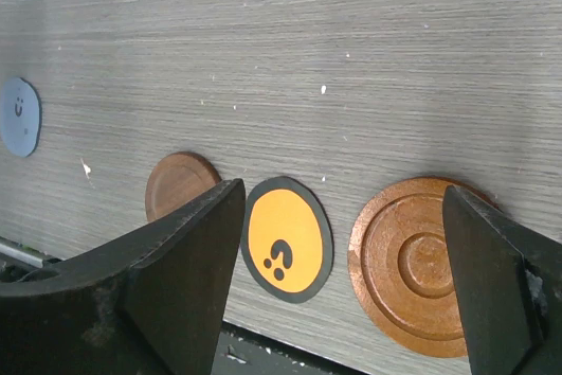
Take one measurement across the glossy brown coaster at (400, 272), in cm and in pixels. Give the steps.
Real size: about 10.5 cm
Edges: (401, 182), (409, 349)
Size in the image = sqrt((409 - 401)^2 + (349 - 182)^2) = 167 px
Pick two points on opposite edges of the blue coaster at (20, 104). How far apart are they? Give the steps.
Real size: about 8.5 cm
Edges: (20, 78), (20, 156)
Size in the image = 156 - 78 = 78 px
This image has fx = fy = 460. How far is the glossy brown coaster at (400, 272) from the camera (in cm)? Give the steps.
Depth = focal length * real size / size in the image = 460 * 10.5 / 167 = 28.9 cm
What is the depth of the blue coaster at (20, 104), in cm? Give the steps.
Depth = focal length * real size / size in the image = 460 * 8.5 / 78 = 50.1 cm
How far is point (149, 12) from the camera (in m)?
0.396
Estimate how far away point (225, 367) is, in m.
0.369
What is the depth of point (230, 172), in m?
0.360
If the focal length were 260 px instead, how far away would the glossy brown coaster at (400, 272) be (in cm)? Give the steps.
Depth = focal length * real size / size in the image = 260 * 10.5 / 167 = 16.3 cm
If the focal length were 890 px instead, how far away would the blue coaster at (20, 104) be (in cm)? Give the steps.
Depth = focal length * real size / size in the image = 890 * 8.5 / 78 = 97.0 cm
